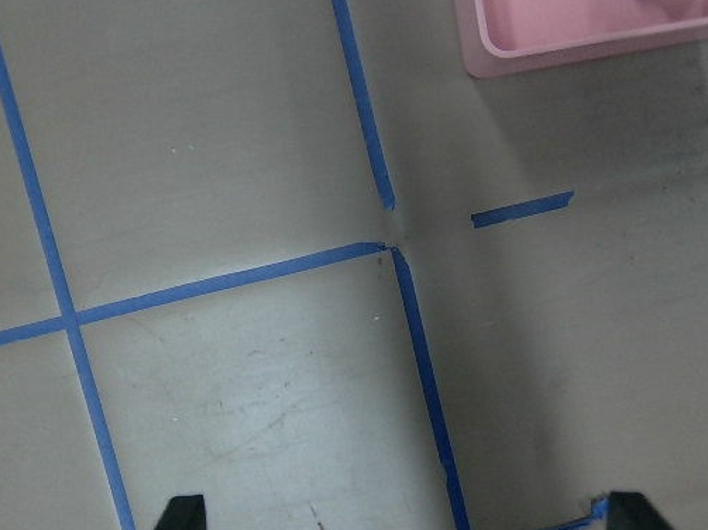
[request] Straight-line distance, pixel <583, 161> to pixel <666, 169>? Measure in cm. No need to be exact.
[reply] 6 centimeters.
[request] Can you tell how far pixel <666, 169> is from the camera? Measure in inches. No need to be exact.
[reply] 18 inches.
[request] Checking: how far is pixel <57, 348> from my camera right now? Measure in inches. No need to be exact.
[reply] 19 inches.
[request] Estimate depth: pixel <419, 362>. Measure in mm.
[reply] 475 millimeters.
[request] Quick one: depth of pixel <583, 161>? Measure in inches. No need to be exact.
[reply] 18 inches.
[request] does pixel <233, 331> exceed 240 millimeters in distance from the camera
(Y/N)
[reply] Y.
